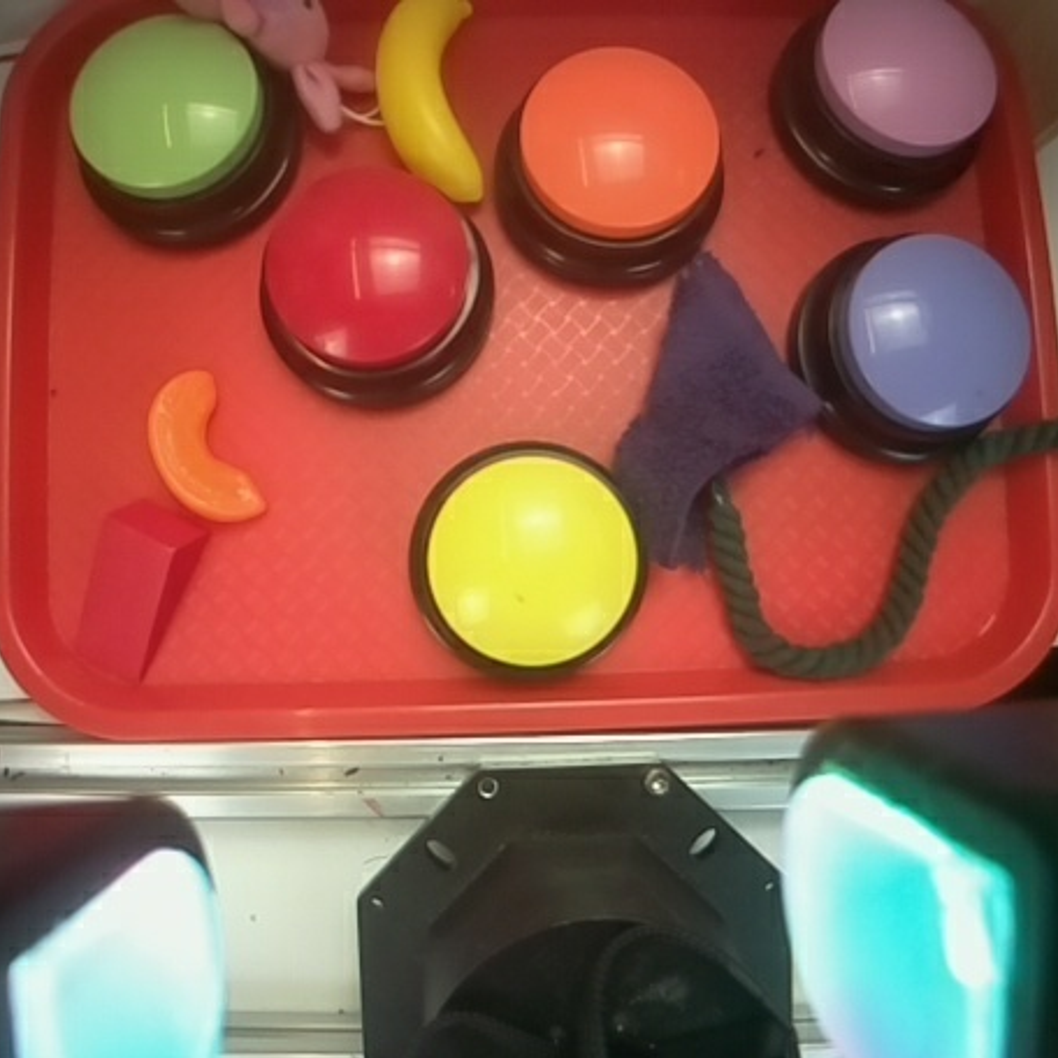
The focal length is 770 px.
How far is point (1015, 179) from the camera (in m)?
0.285
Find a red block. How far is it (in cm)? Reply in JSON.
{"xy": [140, 585], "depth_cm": 27.2}
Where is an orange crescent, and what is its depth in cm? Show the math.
Location: (205, 448)
Opposite edges: (167, 384), (226, 523)
Apparent span = √((226 - 167)² + (523 - 384)²) = 151 px
Real span ≈ 5.5 cm
Distance from the camera = focal length · real span / apparent span = 770 · 5.5 / 151 = 28.0 cm
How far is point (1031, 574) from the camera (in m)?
0.287
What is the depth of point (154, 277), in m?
0.293
